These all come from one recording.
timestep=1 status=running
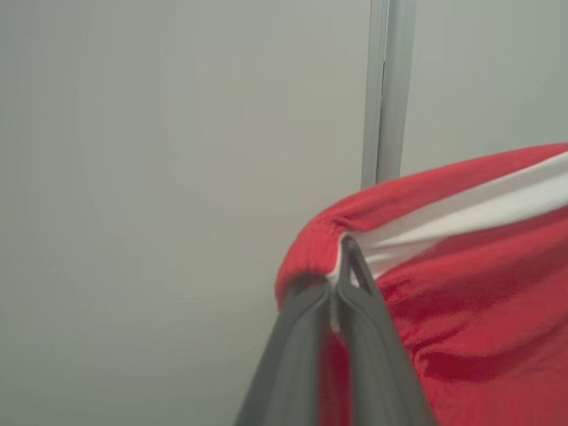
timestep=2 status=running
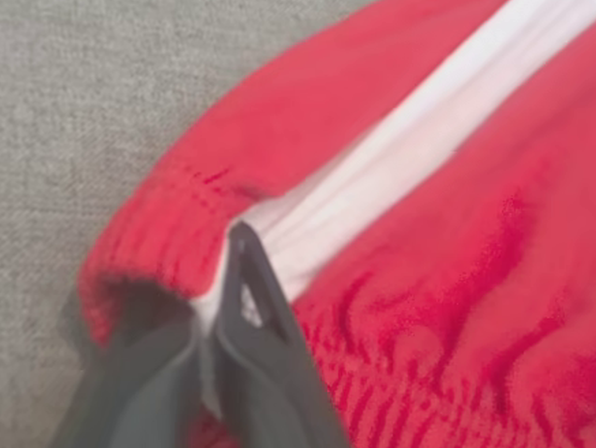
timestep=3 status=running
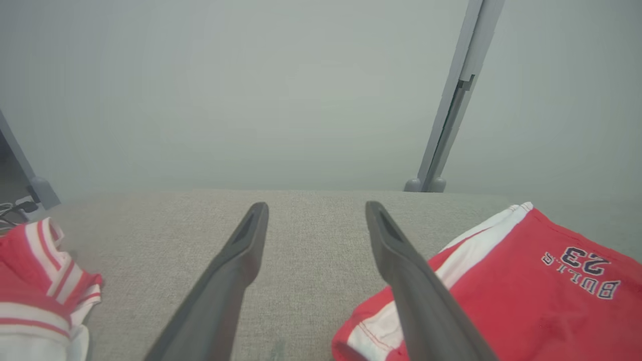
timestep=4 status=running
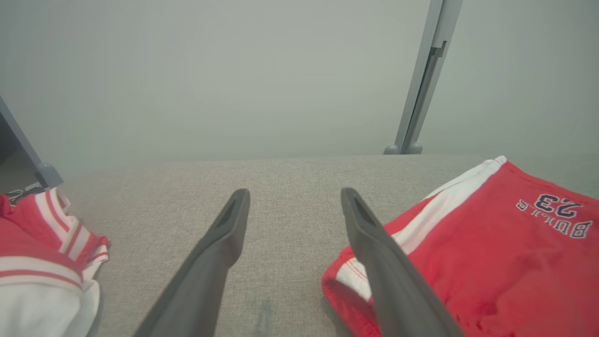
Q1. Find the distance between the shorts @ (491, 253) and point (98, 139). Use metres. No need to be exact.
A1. 0.78 m

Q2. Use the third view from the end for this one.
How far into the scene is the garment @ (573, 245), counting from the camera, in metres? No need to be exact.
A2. 0.16 m

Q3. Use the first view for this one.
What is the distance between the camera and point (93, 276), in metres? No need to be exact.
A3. 0.42 m

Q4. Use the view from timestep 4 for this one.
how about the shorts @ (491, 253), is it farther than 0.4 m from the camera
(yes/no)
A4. no

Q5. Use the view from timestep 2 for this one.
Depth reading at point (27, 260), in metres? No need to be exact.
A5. 0.10 m

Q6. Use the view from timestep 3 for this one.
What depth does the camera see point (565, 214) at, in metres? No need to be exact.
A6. 0.34 m

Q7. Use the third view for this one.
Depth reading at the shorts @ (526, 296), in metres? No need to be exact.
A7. 0.19 m

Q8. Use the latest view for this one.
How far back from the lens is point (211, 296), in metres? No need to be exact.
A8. 0.07 m

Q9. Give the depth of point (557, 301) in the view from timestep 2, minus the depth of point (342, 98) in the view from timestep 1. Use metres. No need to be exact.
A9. -0.31 m

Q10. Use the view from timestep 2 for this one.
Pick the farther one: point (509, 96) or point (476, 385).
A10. point (509, 96)

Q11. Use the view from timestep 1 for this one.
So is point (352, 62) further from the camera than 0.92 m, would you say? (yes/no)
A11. no

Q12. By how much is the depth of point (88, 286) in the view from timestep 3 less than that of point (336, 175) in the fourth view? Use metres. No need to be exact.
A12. 0.12 m

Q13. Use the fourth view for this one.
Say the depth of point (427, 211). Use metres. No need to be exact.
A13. 0.19 m

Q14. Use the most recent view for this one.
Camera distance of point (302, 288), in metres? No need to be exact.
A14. 0.17 m

